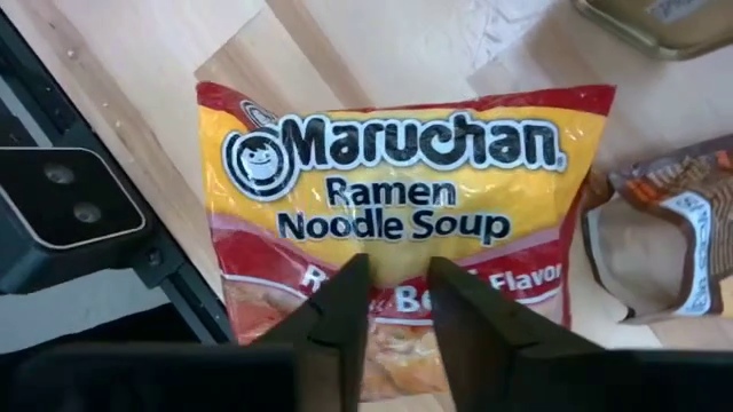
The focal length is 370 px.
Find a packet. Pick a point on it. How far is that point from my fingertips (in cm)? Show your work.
Where the fingertips would meet: at (403, 271), depth ≈ 10.9 cm
Packet: at (410, 183), depth ≈ 9.2 cm
Forward = object depth − fingertip depth = 9.2 − 10.9 = -1.7 cm
Right of the fingertips ≈ 0.0 cm
Down from the fingertips ≈ -2.4 cm
Total distance = √(forward² + right² + down²) = √((-1.7)² + 0.0² + (-2.4)²) = 2.9 cm
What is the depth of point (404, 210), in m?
0.09
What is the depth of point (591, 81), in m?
0.14
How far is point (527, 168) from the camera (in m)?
0.09
